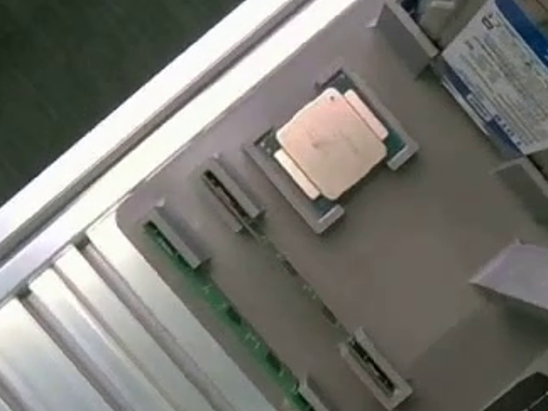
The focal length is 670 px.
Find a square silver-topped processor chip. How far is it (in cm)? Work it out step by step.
Location: (332, 142)
Edges: (297, 111), (356, 183)
Size in pixels = sqrt((356 - 297)^2 + (183 - 111)^2) = 93 px
Physical size ≈ 4.4 cm
Depth = focal length * physical size / size in pixels = 670 * 4.4 / 93 = 31.7 cm
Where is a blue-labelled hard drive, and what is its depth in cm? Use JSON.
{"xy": [525, 82], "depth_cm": 24.8}
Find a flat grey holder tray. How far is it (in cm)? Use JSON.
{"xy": [457, 249], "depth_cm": 33.4}
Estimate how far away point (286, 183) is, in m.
0.32
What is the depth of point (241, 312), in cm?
33.2
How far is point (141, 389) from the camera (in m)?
0.34
